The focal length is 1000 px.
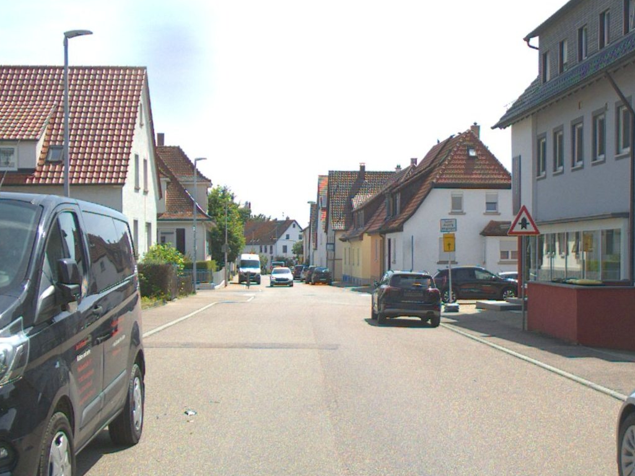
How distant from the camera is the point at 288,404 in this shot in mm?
11388

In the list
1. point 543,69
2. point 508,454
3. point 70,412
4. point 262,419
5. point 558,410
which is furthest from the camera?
point 543,69

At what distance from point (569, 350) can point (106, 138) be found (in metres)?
26.4

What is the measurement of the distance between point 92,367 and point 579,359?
12548 mm

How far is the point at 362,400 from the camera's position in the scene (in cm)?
1178

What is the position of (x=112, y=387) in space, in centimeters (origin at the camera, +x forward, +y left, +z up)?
(753, 153, -107)

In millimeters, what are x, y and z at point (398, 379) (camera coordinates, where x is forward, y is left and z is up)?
(14272, -1170, -1941)

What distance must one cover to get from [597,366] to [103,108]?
30491 mm

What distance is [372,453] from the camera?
323 inches

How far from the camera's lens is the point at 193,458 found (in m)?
8.08

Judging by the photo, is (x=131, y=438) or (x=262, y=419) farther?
(x=262, y=419)

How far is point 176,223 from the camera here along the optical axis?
67550 mm

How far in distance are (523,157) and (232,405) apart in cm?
2631

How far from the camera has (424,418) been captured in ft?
34.0

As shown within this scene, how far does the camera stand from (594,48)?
29.0 m

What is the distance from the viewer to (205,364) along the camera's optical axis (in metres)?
16.2

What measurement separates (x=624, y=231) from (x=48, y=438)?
22186 mm

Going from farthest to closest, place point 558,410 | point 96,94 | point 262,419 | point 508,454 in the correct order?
point 96,94 → point 558,410 → point 262,419 → point 508,454

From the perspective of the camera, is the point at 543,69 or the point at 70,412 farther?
the point at 543,69

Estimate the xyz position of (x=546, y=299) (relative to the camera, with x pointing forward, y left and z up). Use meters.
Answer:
(23.22, -5.38, -1.36)

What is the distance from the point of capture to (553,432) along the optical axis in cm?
963

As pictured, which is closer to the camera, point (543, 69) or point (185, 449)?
point (185, 449)

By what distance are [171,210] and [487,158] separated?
21.6 meters
